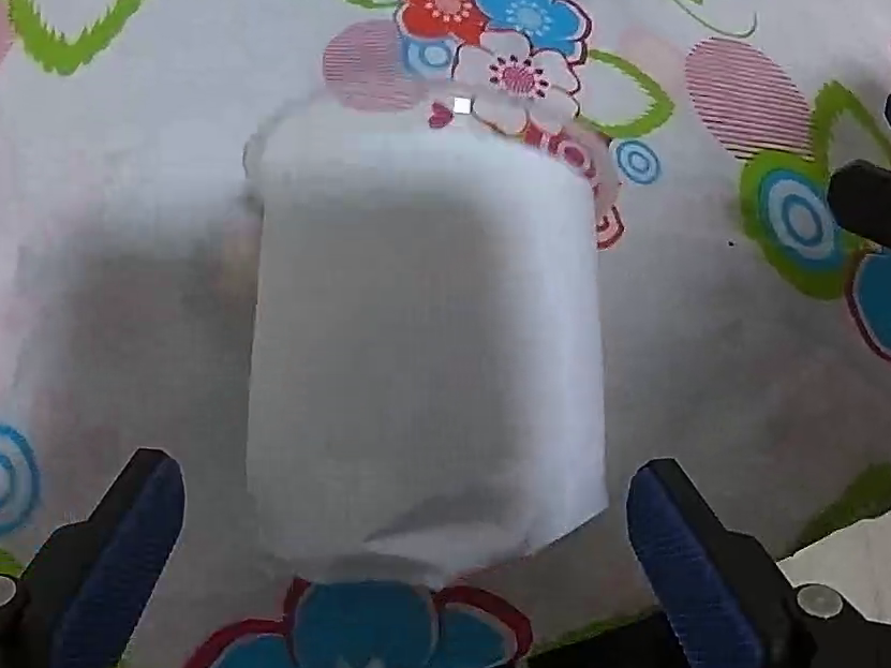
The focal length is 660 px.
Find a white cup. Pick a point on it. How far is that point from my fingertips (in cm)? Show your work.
Where the fingertips would meet: pixel (399, 453), depth ≈ 13.1 cm
White cup: pixel (426, 337), depth ≈ 15.8 cm
Forward = object depth − fingertip depth = 15.8 − 13.1 = 2.7 cm
Right of the fingertips ≈ 0.6 cm
Down from the fingertips ≈ -2.1 cm
Straight-line distance = √(forward² + right² + down²) = √(2.7² + 0.6² + (-2.1)²) = 3.5 cm
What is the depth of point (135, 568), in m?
0.087
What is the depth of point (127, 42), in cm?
19.0
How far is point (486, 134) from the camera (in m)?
0.187
